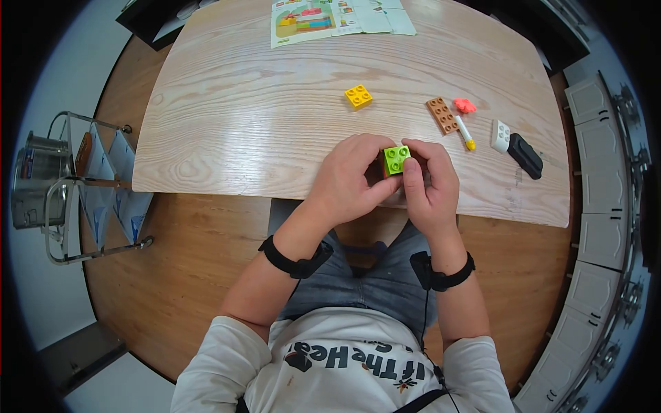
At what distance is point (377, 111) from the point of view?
0.981 feet

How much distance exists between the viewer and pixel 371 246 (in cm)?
108.3

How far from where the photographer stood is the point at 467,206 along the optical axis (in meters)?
0.302

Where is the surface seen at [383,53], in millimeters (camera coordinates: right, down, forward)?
(90, -298, 290)

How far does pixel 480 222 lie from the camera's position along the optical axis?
3.318 feet

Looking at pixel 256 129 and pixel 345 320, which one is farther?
pixel 345 320

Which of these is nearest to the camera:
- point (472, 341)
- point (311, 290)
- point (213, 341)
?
point (213, 341)

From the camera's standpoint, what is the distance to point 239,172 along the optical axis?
313 mm

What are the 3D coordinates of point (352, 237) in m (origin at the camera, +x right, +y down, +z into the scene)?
(0.098, 0.104, 1.122)

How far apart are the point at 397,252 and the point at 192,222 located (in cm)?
114.0

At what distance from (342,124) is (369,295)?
352 millimetres

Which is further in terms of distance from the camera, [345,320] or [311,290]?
[311,290]

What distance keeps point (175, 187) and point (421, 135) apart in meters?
0.449

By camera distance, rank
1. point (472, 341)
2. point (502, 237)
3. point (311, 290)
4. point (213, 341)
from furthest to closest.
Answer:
point (502, 237) > point (311, 290) > point (472, 341) > point (213, 341)

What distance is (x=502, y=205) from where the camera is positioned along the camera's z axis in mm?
294

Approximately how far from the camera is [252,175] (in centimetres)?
31.3

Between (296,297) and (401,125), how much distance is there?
402 millimetres

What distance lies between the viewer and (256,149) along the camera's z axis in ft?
1.025

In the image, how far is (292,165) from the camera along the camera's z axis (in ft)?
1.016

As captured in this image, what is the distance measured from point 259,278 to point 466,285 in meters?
0.306

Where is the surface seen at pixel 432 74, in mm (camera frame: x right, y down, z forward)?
(179, -260, 287)

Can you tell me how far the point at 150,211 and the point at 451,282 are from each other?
1.659m

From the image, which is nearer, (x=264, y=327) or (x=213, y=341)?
(x=213, y=341)
